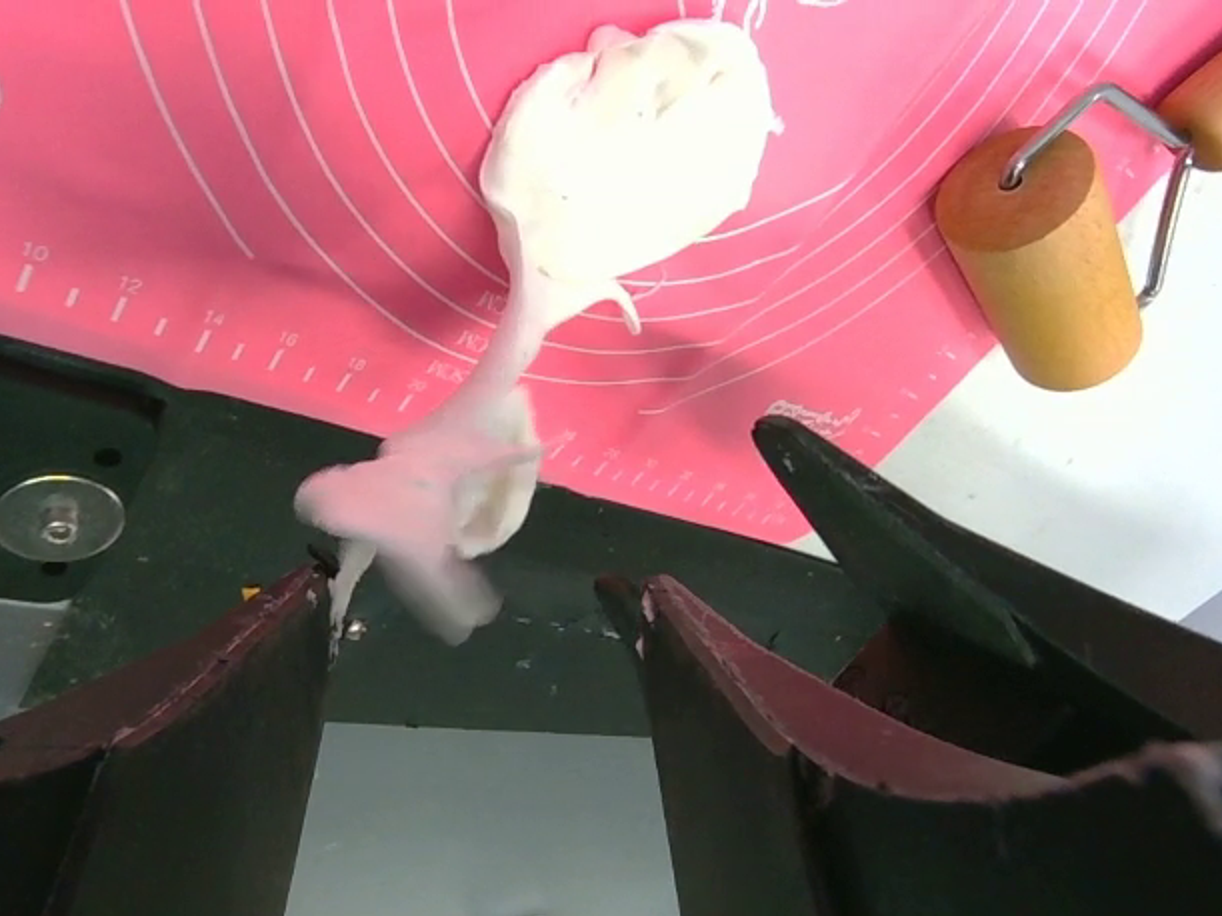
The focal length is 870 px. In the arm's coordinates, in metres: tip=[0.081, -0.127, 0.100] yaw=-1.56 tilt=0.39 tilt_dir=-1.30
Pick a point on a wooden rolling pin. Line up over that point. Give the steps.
Wooden rolling pin: pixel (1029, 231)
Going straight down, the gripper lands at: (419, 442)
Gap right in the picture: about 0.175 m
Gap up in the picture: about 0.004 m
Picture right, in the arm's axes = (cos(yaw), sin(yaw)) = (cos(-1.56), sin(-1.56)) = (0.011, -1.000)
Picture up, in the arm's axes = (-sin(yaw), cos(yaw)) = (1.000, 0.011)
Move = gap right * picture right + gap up * picture up = 0.175 * (0.011, -1.000) + 0.004 * (1.000, 0.011) = (0.006, -0.175) m
Target = tip + move = (0.081, -0.127) + (0.006, -0.175) = (0.087, -0.302) m
Length of the move = sqrt(0.006^2 + (-0.175)^2) = 0.175 m
Lined up to begin with (within 0.02 m)? 0.175 >= 0.02, so no
